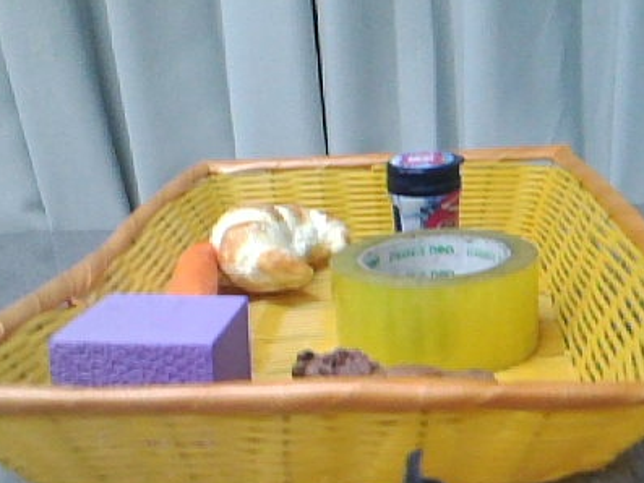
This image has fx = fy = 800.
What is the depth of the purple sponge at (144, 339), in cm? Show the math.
Physical size ≈ 7.6 cm
Opposite edges: (51, 339), (249, 339)
Apparent size = 249 - 51 = 198 px
Distance = focal length × physical size / apparent size = 800 × 7.6 / 198 = 30.7 cm
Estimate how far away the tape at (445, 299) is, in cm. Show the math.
Physical size ≈ 10.3 cm
Opposite edges: (334, 300), (537, 300)
Apparent size = 537 - 334 = 203 px
Distance = focal length × physical size / apparent size = 800 × 10.3 / 203 = 40.6 cm
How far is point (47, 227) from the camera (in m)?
0.80
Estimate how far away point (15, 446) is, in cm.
27.3
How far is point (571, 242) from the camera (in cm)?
48.8
